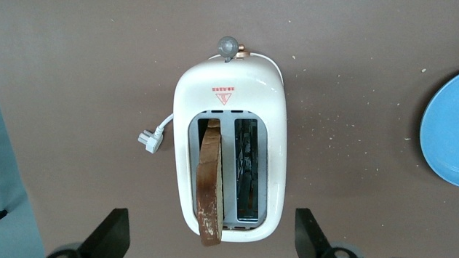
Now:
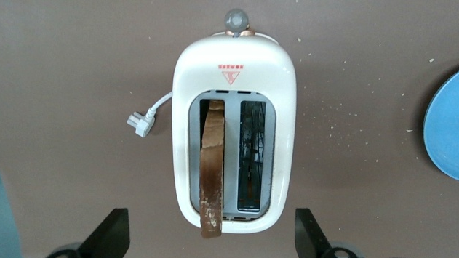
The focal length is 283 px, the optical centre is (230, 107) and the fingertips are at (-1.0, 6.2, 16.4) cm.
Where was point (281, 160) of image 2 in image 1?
[274, 172]
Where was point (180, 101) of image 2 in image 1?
[180, 121]
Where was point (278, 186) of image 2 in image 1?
[273, 196]
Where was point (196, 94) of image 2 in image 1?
[194, 114]
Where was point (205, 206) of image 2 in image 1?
[202, 217]
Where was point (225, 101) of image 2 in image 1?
[221, 120]
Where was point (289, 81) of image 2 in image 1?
[278, 100]
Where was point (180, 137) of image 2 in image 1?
[181, 153]
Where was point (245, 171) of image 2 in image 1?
[246, 183]
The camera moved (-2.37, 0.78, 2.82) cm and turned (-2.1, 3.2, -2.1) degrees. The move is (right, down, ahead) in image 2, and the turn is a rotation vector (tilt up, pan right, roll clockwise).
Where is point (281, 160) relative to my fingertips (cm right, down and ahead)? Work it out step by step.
In image 1: (274, 172)
Lens distortion: small
Corrected for the turn = (274, 172) rotated by (2.1, -3.2, 2.1) degrees = (255, 162)
Disparity in x = 255 - 281 = -26 px
Pixels from centre = 255 - 230 = 25 px
Depth = (focal length × move right - pixels from centre × move ahead) / disparity = (283 × (-2.37) - 25 × 2.82) / (-26) = (-670.71 - 70.5) / (-26) = -741.21 / (-26) = 28.5 cm
Right of the camera = (x - centre x) × depth / focal length = (281 - 230) × 28.5 / 283 = 5.1 cm
Down from the camera = (y - centre y) × depth / focal length = (160 - 107) × 28.5 / 283 = 5.3 cm
From the fingertips = (right, down, depth) - fingertips = (5.1, 5.3, 28.5) - (-1.0, 6.2, 16.4) = (6.1, -0.9, 12.1) cm
Would closing now pinch that exact spot? no
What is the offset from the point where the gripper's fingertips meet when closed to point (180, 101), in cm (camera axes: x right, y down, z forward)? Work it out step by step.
In image 1: (180, 121)
Lens distortion: small
Corrected for the turn = (180, 121) rotated by (2.1, -3.2, 2.1) degrees = (163, 109)
Disparity in x = 163 - 180 = -17 px
Pixels from centre = 163 - 230 = -67 px
Depth = (focal length × move right - pixels from centre × move ahead) / disparity = (283 × (-2.37) - (-67) × 2.82) / (-17) = (-670.71 - (-188.94)) / (-17) = -481.77 / (-17) = 28.3 cm
Right of the camera = (x - centre x) × depth / focal length = (180 - 230) × 28.3 / 283 = -5.0 cm
Down from the camera = (y - centre y) × depth / focal length = (101 - 107) × 28.3 / 283 = -0.6 cm
From the fingertips = (right, down, depth) - fingertips = (-5.0, -0.6, 28.3) - (-1.0, 6.2, 16.4) = (-4.0, -6.8, 11.9) cm
Would closing now pinch that exact spot? no
